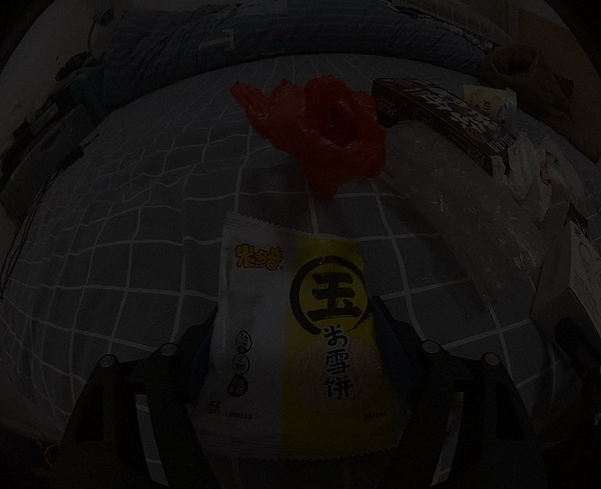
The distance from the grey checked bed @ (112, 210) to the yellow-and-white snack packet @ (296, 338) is 207 mm.
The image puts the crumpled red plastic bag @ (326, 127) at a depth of 81 mm.
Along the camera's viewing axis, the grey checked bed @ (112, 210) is 167 mm out.
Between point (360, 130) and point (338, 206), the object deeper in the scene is point (338, 206).
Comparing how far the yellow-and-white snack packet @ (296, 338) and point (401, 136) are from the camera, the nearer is the yellow-and-white snack packet @ (296, 338).
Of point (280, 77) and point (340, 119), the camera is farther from point (280, 77).
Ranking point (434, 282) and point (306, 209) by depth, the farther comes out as point (306, 209).
